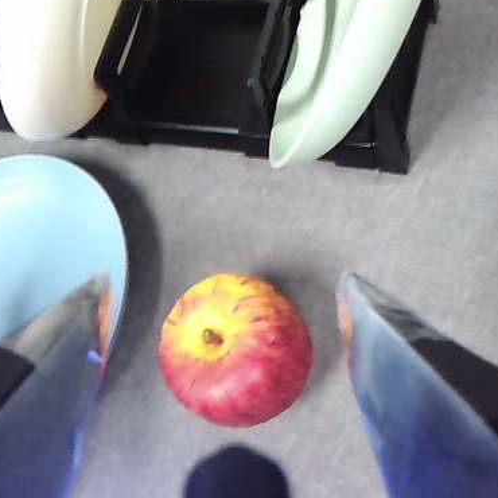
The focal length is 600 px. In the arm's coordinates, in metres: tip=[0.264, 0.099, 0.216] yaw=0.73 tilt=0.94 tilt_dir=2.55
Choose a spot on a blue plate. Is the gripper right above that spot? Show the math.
Blue plate: at (15, 234)
Going straight down, the gripper lands at: (356, 426)
Offset right in the image ≈ -0.226 m
Offset up in the image ≈ 0.135 m
Image right, in the arm's axes = (cos(yaw), sin(yaw)) = (cos(0.73), sin(0.73)) = (0.745, 0.667)
Image up, in the arm's axes = (-sin(yaw), cos(yaw)) = (-0.667, 0.745)
Move = offset right × image right + offset up × image up = -0.226 × (0.745, 0.667) + 0.135 × (-0.667, 0.745) = (-0.258, -0.050) m
Goal = tip + move = (0.264, 0.099) + (-0.258, -0.050) = (0.006, 0.049) m
Distance to move = √((-0.258)² + (-0.050)²) = 0.263 m
Lined up (within 0.02 m)? 0.263 ≥ 0.02, so no
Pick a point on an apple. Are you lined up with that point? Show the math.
Apple: at (236, 343)
Going straight down, the gripper lands at: (356, 426)
Offset right in the image ≈ -0.042 m
Offset up in the image ≈ 0.027 m
Image right, in the arm's axes = (cos(yaw), sin(yaw)) = (cos(0.73), sin(0.73)) = (0.745, 0.667)
Image up, in the arm's axes = (-sin(yaw), cos(yaw)) = (-0.667, 0.745)
Move = offset right × image right + offset up × image up = -0.042 × (0.745, 0.667) + 0.027 × (-0.667, 0.745) = (-0.049, -0.008) m
Goal = tip + move = (0.264, 0.099) + (-0.049, -0.008) = (0.215, 0.091) m
Distance to move = √((-0.049)² + (-0.008)²) = 0.050 m
Lined up (within 0.02 m)? 0.050 ≥ 0.02, so no
